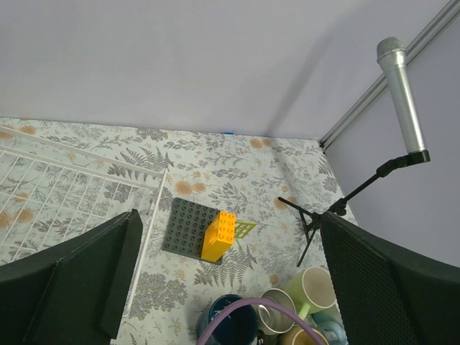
Determine if the yellow block near column 218, row 242 is positioned left of the end effector.
=> Yes
